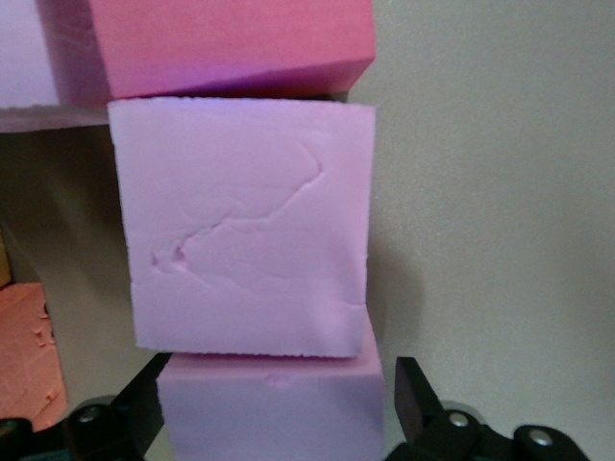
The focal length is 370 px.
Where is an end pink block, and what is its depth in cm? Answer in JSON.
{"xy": [232, 408], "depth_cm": 9.8}
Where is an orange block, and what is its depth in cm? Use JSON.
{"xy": [33, 394], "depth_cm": 14.7}
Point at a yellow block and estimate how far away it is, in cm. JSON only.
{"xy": [5, 271], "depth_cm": 15.0}
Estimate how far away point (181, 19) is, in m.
0.075
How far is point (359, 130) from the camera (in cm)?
8.1
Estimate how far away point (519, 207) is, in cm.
14.3
